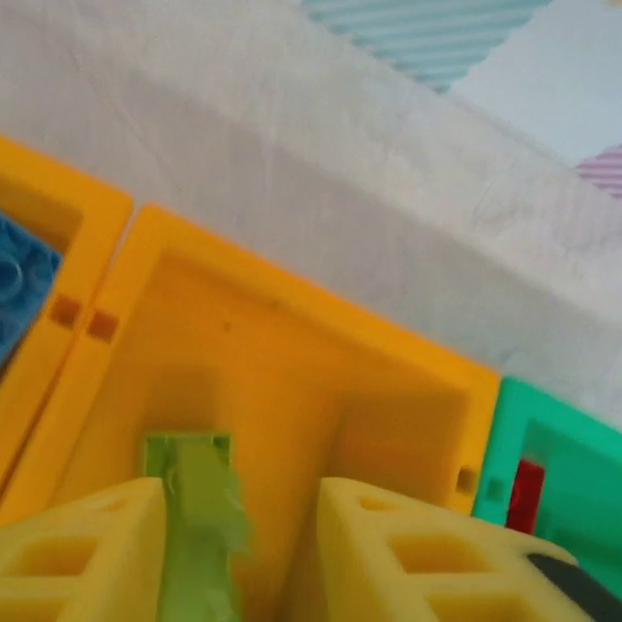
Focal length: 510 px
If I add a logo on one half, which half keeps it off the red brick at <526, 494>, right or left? Left.
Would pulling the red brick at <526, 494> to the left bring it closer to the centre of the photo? Yes.
